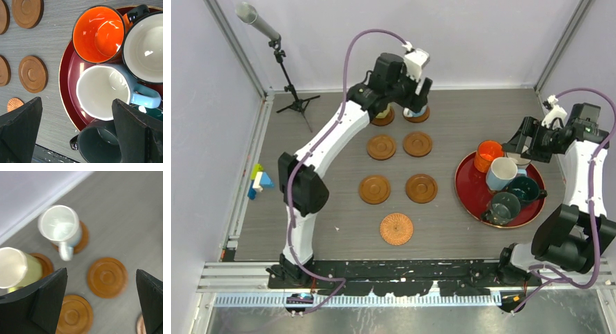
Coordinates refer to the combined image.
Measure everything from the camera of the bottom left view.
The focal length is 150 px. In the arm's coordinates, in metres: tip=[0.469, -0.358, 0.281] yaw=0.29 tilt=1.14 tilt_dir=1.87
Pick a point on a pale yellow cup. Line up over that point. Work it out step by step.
Pale yellow cup: pixel (10, 267)
Where the gripper would land: (103, 284)
Offset right in the image ≈ -0.203 m
Offset up in the image ≈ 0.030 m
Image right, in the arm's axes = (cos(yaw), sin(yaw)) = (cos(0.29), sin(0.29)) = (0.958, 0.286)
Image up, in the arm's axes = (-sin(yaw), cos(yaw)) = (-0.286, 0.958)
Move = offset right · image right + offset up · image up = -0.203 · (0.958, 0.286) + 0.030 · (-0.286, 0.958) = (-0.203, -0.029) m
Goal = tip + move = (0.469, -0.358) + (-0.203, -0.029) = (0.266, -0.387) m
Distance to move = √((-0.203)² + (-0.029)²) = 0.205 m
Lined up to begin with (within 0.02 m)? 0.205 ≥ 0.02, so no
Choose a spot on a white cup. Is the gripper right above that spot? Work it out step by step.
White cup: pixel (60, 225)
Where the gripper would land: (103, 284)
Offset right in the image ≈ -0.114 m
Offset up in the image ≈ 0.149 m
Image right, in the arm's axes = (cos(yaw), sin(yaw)) = (cos(0.29), sin(0.29)) = (0.958, 0.286)
Image up, in the arm's axes = (-sin(yaw), cos(yaw)) = (-0.286, 0.958)
Move = offset right · image right + offset up · image up = -0.114 · (0.958, 0.286) + 0.149 · (-0.286, 0.958) = (-0.152, 0.110) m
Goal = tip + move = (0.469, -0.358) + (-0.152, 0.110) = (0.317, -0.248) m
Distance to move = √((-0.152)² + 0.110²) = 0.188 m
Lined up (within 0.02 m)? 0.188 ≥ 0.02, so no
